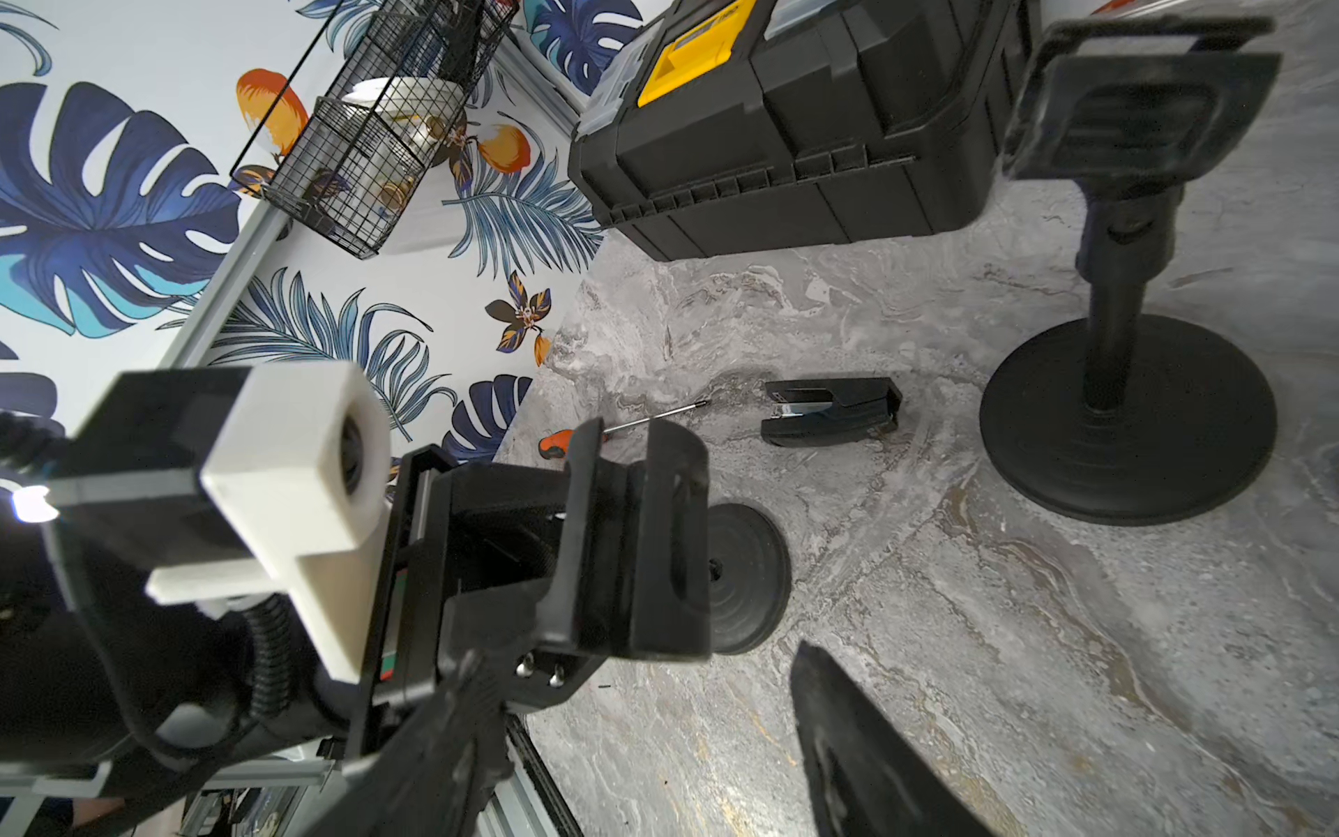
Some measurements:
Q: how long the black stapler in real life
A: About 9.2 cm
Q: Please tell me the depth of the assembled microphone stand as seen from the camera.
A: About 24.5 cm
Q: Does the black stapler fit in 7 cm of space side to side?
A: Yes
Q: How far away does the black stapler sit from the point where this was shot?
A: About 35.4 cm
